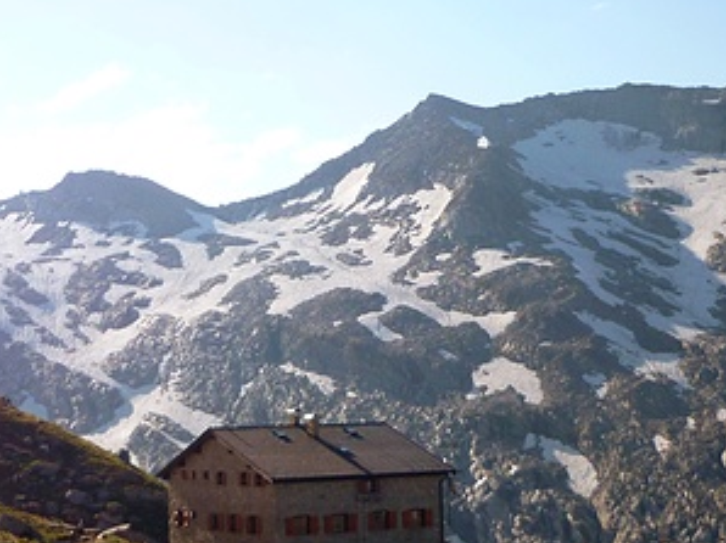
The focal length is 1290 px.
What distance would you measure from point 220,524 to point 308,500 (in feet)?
23.7

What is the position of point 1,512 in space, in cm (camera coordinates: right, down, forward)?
(-1467, 981, 5208)

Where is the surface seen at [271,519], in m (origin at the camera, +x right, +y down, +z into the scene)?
(-5.19, 14.16, 72.74)

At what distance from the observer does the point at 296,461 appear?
75.7m

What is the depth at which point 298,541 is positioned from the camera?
72357 mm

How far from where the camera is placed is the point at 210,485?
7823 cm

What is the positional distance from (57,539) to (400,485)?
24307mm

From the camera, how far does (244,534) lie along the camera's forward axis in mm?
75030

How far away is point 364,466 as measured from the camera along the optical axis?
250 ft

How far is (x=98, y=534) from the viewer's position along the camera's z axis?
6545 cm

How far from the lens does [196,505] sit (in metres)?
79.3

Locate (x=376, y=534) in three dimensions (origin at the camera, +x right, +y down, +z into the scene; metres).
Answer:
(0.78, 15.33, 74.29)

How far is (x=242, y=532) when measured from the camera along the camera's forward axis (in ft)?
247

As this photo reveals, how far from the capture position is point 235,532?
7591cm
